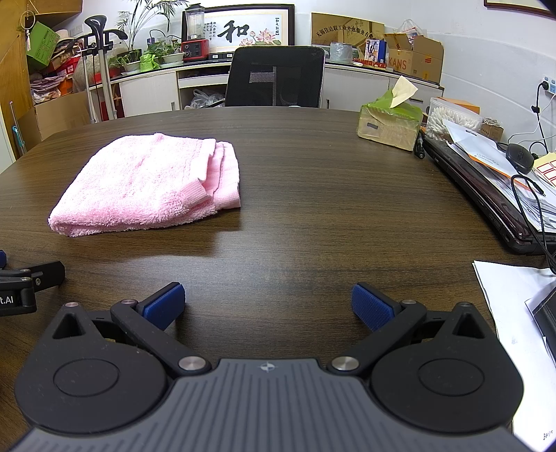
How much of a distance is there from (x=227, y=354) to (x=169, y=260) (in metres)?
0.082

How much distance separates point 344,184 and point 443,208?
0.364 feet

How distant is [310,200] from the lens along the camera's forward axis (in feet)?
0.762

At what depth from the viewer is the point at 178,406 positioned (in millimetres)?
44

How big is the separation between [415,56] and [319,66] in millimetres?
832

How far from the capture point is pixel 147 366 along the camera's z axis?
0.052m

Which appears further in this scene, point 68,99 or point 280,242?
point 68,99

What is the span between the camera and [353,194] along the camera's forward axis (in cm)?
24.1

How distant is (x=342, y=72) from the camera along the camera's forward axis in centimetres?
121.2

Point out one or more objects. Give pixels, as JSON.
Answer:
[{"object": "mouse", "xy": [519, 157]}]

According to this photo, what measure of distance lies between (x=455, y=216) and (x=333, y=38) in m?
1.825

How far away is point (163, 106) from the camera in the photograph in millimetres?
1309

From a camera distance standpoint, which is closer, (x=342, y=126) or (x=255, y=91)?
(x=342, y=126)

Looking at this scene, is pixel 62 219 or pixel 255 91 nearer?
pixel 62 219

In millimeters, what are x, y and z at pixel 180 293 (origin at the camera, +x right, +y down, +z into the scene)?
(-47, 33, 126)

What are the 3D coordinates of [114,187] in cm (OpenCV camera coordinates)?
(-14.0, -3.7, 20.1)

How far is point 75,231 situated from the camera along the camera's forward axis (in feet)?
0.610

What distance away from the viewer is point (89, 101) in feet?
3.489
